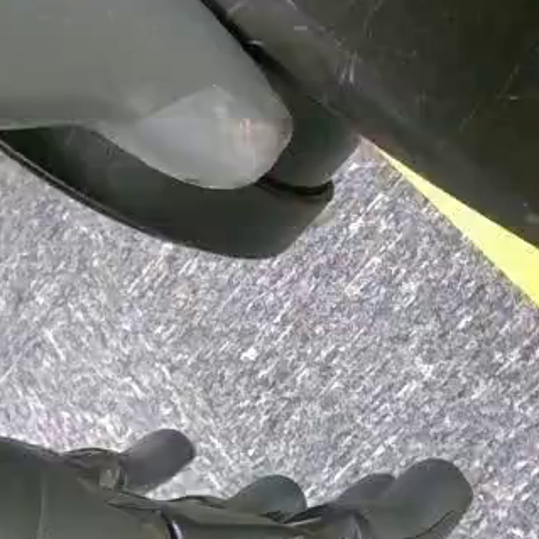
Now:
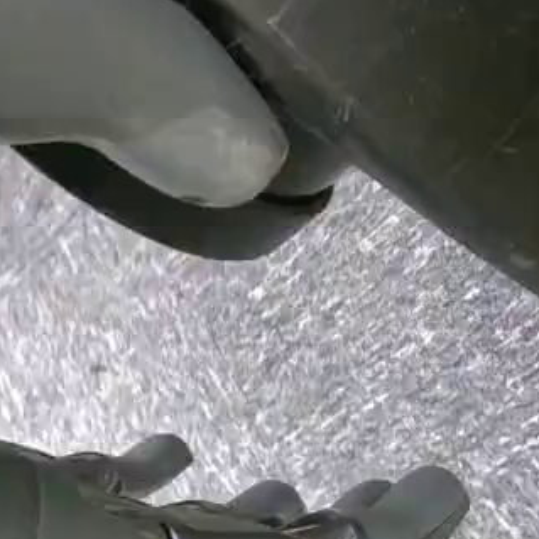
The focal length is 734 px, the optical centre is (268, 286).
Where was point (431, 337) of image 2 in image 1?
[431, 371]
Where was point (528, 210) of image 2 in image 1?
[536, 160]
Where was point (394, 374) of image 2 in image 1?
[400, 414]
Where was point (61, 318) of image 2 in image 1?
[44, 412]
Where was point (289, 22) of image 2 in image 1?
out of view
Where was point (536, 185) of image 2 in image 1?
out of view
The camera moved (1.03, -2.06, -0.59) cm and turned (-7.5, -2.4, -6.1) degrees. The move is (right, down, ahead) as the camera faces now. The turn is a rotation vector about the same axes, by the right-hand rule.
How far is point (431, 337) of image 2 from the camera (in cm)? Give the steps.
In image 1: (431, 371)
Lens distortion: small
With the camera's turn undone = (431, 371) rotated by (7.5, 2.4, 6.1) degrees = (457, 294)
Parallax in y = 294 − 337 = -43 px
Pixels from centre = 294 − 286 = 8 px
Depth = (focal length × move down − pixels from centre × move ahead) ÷ parallax = (734 × (-2.06) − 8 × (-0.59)) ÷ (-43) = (-1512.04 − (-4.72)) ÷ (-43) = -1507.32 ÷ (-43) = 35.1 cm
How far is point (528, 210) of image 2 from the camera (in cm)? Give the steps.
In image 1: (536, 160)
Lens distortion: small
With the camera's turn undone = (536, 160) rotated by (7.5, 2.4, 6.1) degrees = (598, 88)
Parallax in y = 88 − 210 = -122 px
Pixels from centre = 88 − 286 = -198 px
Depth = (focal length × move down − pixels from centre × move ahead) ÷ parallax = (734 × (-2.06) − (-198) × (-0.59)) ÷ (-122) = (-1512.04 − 116.82) ÷ (-122) = -1628.86 ÷ (-122) = 13.4 cm
